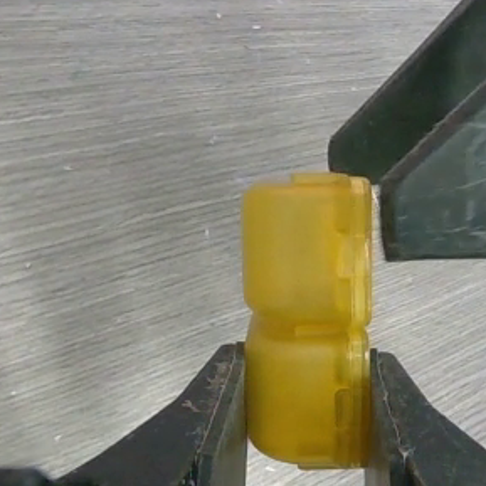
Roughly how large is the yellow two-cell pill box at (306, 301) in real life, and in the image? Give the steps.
True size ≈ 5.5 cm
Edges: (306, 175), (306, 466)
Apparent size = 466 − 175 = 291 px
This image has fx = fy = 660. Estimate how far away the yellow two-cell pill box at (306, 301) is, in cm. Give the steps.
Distance from the camera = focal length × true size / apparent size = 660 × 5.5 / 291 = 12.5 cm
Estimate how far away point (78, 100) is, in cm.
28.6
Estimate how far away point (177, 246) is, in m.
0.294
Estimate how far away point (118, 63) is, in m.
0.301
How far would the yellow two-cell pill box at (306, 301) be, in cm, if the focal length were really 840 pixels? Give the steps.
Distance from the camera = focal length × true size / apparent size = 840 × 5.5 / 291 = 15.9 cm
